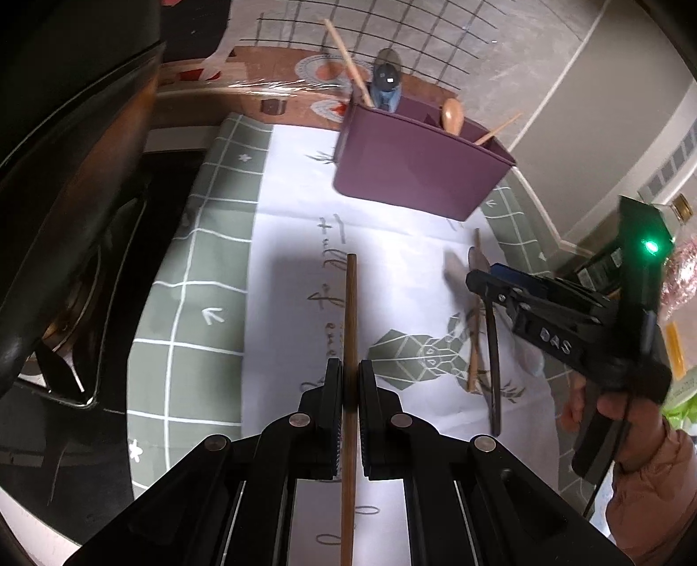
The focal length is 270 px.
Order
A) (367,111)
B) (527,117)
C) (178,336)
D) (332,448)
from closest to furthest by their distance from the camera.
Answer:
1. (332,448)
2. (178,336)
3. (367,111)
4. (527,117)

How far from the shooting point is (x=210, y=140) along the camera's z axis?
27.4 centimetres

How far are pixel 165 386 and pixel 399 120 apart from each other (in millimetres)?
262

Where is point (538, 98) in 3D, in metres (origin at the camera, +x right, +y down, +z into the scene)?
(0.302, -0.300, 0.280)

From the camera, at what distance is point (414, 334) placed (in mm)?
218

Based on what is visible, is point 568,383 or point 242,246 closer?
point 242,246

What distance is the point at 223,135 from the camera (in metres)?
0.260

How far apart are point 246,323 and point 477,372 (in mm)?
196

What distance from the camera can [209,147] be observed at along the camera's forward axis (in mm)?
251

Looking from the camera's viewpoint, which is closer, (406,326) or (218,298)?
(218,298)

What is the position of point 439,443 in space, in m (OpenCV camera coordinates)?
(0.026, 0.045, 0.063)

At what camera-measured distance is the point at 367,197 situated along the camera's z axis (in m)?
0.280

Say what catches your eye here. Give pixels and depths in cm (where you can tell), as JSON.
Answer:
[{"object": "wooden chopstick", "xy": [349, 331]}, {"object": "printed mat", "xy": [293, 225], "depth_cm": 23.6}]

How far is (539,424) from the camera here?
0.647 ft

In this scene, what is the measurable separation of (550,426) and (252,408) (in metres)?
0.287

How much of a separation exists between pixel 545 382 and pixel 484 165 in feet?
0.795

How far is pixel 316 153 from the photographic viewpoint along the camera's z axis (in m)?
0.306

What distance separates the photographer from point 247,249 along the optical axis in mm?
208
